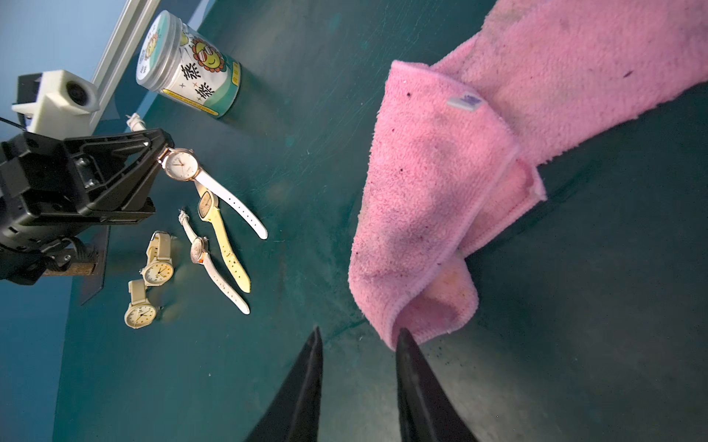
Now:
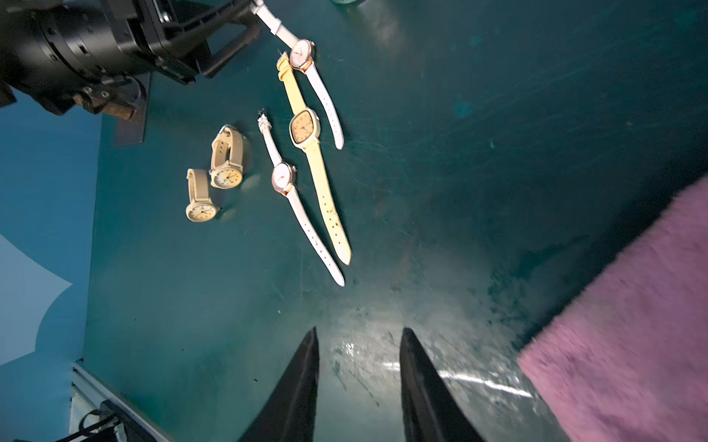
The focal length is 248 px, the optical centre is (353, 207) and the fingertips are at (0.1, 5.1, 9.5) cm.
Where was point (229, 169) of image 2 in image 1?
[158, 264]
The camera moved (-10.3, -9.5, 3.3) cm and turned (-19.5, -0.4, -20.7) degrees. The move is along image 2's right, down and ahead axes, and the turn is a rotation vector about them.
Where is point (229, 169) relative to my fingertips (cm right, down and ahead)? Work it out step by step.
Match in image 1: (158, 264)
Lens distortion: small
Corrected for the turn = (158, 264) rotated by (19.5, 0.4, 20.7) degrees = (163, 106)
Parallax in x = 163 - 229 = -66 px
Pixels from centre = 163 - 353 = -190 px
Depth = (focal length × move right - pixels from centre × move ahead) / parallax = (248 × (-10.3) - (-190) × 3.3) / (-66) = (-2554.4 - (-627)) / (-66) = -1927.4 / (-66) = 29.2 cm
Right of the camera ≈ -14.7 cm
Down from the camera ≈ -4.1 cm
Offset = (right, down, depth) - fingertips = (-14.7, -4.1, 29.2) - (0.1, 5.1, 9.5) = (-14.8, -9.2, 19.7) cm
Between the fingers? no
